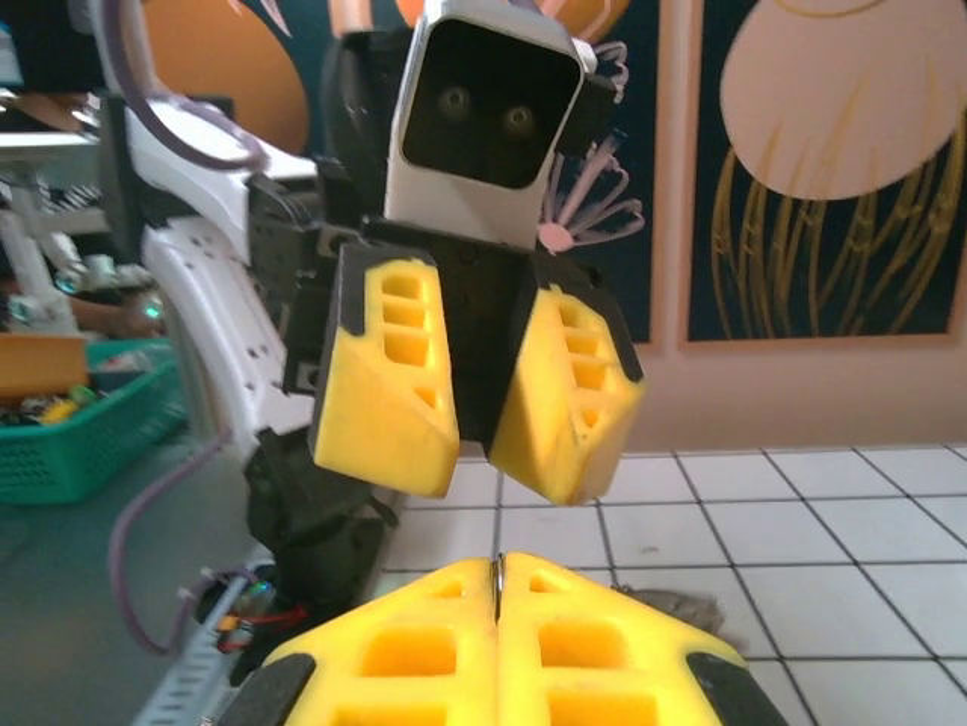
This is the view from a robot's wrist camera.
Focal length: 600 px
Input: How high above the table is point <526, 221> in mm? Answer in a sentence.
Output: Point <526, 221> is 311 millimeters above the table.
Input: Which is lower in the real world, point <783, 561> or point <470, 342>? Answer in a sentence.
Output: The one that's lower is point <783, 561>.
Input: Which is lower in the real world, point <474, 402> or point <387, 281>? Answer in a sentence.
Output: Of point <474, 402> and point <387, 281>, point <474, 402> is lower.
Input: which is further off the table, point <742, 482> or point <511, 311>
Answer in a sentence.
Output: The one that's higher is point <511, 311>.
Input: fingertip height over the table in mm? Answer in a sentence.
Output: The fingertips are 266 millimeters off the table.
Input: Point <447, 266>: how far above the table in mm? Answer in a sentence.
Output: Relative to the table, the height of point <447, 266> is 300 millimeters.
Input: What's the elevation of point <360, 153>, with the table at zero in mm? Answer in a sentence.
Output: Relative to the table, the height of point <360, 153> is 336 millimeters.
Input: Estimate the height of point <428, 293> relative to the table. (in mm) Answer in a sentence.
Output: Point <428, 293> is 299 millimeters above the table.
